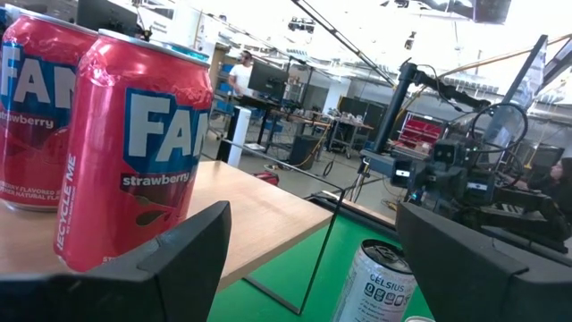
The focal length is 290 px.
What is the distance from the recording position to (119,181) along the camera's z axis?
0.440 feet

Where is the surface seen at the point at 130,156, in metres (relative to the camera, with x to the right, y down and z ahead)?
(-0.073, -0.004, 0.132)

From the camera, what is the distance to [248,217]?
28.3 cm

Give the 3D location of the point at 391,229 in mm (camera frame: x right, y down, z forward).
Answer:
(278, 178, 784)

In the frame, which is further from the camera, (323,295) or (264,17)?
(264,17)

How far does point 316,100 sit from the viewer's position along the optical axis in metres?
4.513

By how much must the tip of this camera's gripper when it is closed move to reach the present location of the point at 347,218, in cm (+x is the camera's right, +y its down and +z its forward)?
(15.1, 13.1, 68.7)

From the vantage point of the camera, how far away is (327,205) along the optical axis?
83.7cm

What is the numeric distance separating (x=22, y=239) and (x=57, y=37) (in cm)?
11.9

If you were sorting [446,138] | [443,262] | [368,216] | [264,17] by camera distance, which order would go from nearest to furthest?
1. [443,262]
2. [446,138]
3. [368,216]
4. [264,17]

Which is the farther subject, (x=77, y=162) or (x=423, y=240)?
(x=77, y=162)

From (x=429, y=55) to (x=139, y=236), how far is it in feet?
15.327

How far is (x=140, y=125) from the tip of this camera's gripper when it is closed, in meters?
0.087

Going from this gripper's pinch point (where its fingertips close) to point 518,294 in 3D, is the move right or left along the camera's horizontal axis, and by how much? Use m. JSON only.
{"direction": "right", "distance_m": 0.036}

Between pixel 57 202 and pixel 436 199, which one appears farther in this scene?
pixel 436 199

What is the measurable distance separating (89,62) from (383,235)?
2.427 feet

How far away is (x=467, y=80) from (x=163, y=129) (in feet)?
14.790

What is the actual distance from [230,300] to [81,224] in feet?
0.906

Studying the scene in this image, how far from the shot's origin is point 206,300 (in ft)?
0.273

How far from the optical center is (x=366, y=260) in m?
0.250

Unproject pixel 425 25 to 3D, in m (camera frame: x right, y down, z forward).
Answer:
(1.881, -1.895, 3.928)

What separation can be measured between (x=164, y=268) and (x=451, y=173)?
59.8cm

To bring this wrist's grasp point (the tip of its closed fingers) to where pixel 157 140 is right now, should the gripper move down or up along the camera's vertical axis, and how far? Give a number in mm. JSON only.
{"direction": "up", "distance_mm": 30}

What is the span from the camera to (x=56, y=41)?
168 mm

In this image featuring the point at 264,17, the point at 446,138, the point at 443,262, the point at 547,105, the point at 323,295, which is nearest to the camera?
the point at 443,262

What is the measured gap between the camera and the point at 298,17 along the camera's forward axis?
421.8cm

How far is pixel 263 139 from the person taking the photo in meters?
4.074
